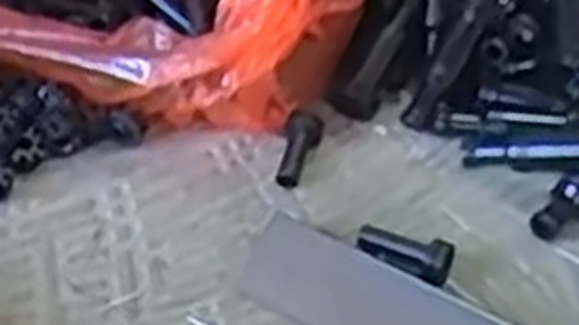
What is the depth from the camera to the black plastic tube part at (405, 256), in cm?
52.4
